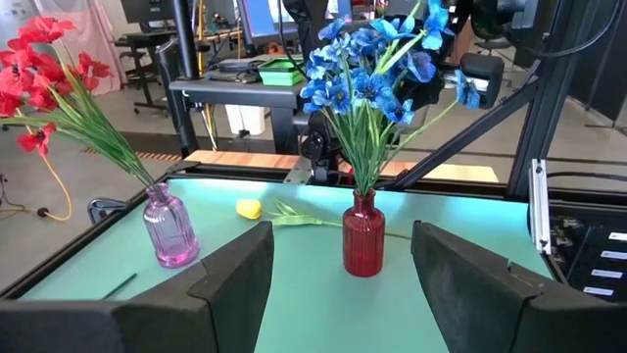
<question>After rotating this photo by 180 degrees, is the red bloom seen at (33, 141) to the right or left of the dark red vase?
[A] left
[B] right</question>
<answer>[B]</answer>
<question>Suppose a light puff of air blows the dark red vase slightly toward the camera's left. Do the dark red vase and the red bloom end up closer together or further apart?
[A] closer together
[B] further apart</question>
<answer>[A]</answer>
